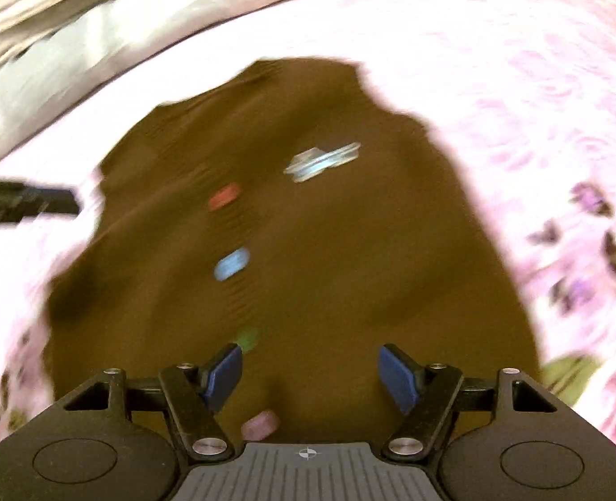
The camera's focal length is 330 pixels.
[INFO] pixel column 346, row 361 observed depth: 21.5 cm
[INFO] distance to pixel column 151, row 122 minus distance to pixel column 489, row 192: 14.7 cm
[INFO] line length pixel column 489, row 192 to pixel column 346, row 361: 17.3 cm
